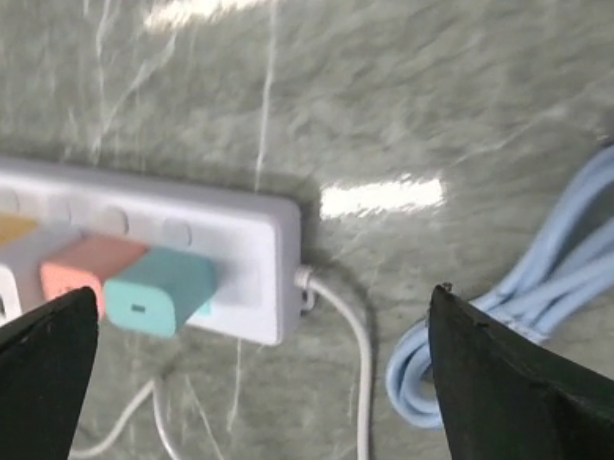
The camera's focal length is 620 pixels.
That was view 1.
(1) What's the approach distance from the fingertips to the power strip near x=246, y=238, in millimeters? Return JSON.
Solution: {"value_mm": 118}
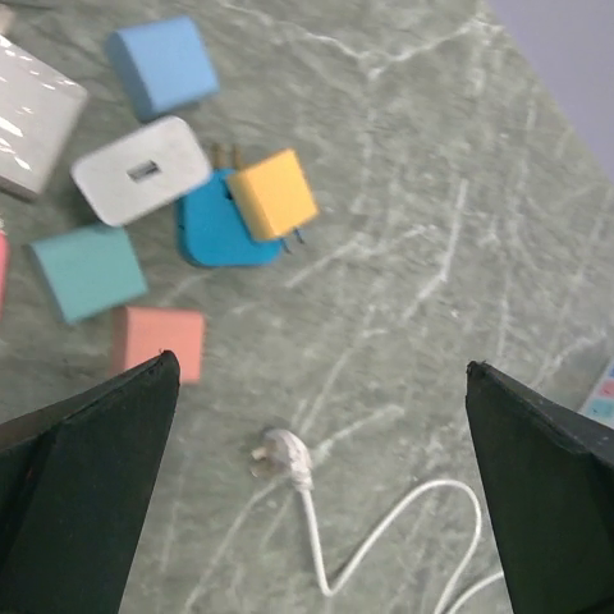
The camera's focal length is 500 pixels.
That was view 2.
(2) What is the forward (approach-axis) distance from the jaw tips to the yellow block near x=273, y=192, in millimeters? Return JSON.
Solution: {"value_mm": 153}
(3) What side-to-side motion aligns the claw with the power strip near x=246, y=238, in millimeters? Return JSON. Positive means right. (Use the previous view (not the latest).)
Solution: {"right_mm": -14}
